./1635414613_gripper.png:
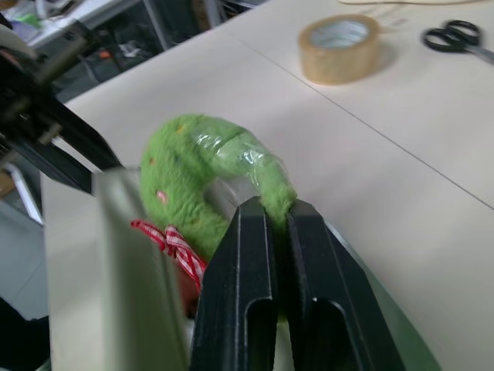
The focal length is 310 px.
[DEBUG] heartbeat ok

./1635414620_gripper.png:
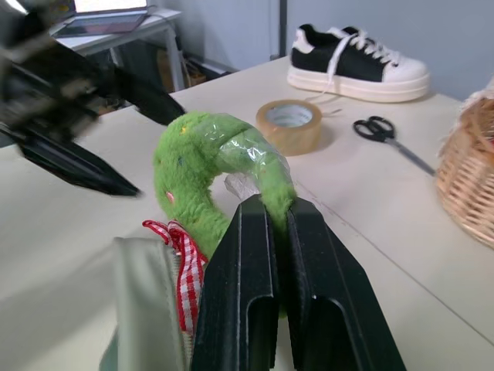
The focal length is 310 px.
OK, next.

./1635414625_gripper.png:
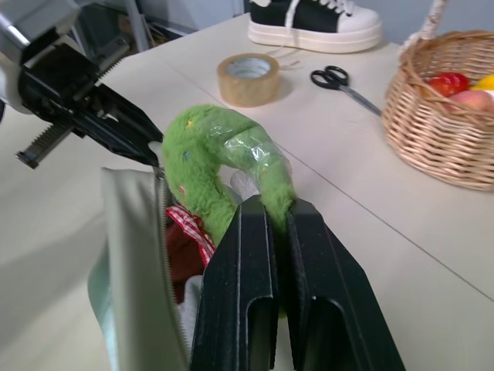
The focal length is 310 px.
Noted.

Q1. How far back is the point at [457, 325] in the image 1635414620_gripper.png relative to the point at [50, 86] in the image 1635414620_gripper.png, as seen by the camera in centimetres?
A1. by 8.8 centimetres

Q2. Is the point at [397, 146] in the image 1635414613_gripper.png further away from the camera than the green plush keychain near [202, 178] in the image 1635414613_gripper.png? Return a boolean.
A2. True

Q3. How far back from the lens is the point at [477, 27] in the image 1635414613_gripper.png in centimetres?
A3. Maybe 36.5 centimetres.

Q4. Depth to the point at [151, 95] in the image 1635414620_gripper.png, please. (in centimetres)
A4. I'd estimate 22.7 centimetres.

